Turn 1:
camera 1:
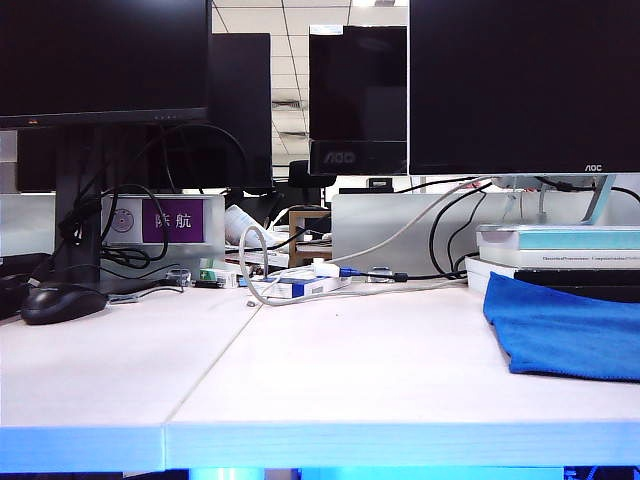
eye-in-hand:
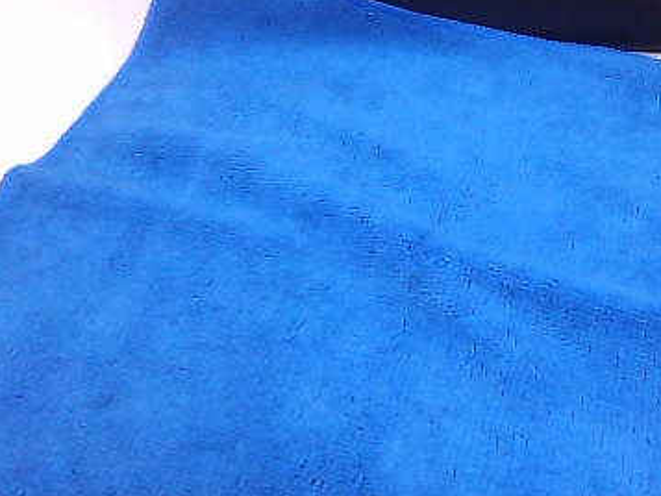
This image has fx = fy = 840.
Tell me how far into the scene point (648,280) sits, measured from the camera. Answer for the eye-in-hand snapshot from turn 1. 26.5 centimetres
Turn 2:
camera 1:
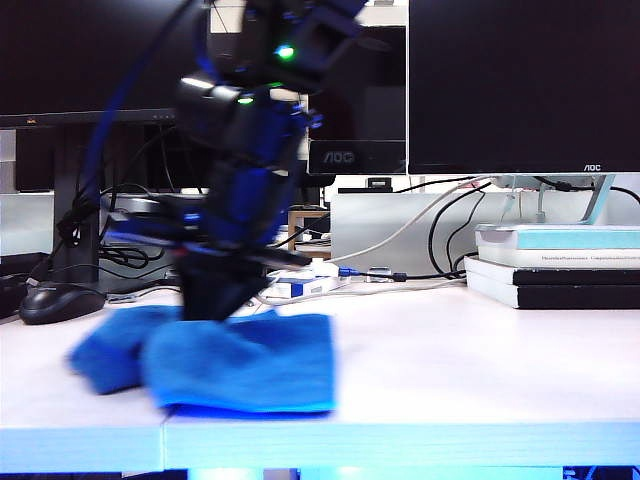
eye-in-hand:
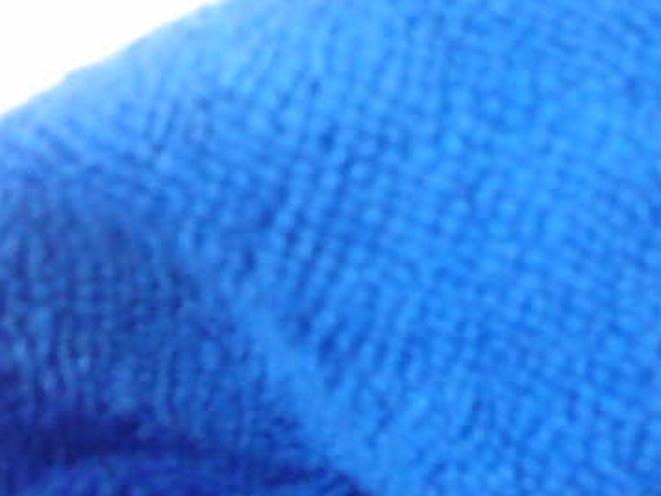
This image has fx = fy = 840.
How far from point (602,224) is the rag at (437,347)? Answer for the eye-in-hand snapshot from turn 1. 8.1 centimetres
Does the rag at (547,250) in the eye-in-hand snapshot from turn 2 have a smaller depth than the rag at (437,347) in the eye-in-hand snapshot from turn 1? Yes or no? yes
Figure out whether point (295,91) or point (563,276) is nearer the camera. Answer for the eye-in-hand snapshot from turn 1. point (563,276)
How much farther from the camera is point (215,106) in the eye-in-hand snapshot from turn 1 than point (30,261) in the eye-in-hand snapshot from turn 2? 25.6 centimetres
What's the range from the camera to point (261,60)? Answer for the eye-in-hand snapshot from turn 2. 7.8 centimetres
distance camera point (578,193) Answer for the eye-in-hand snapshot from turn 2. 7.8 centimetres
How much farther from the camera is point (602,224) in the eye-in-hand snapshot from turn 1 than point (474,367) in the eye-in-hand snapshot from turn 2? 20.3 centimetres
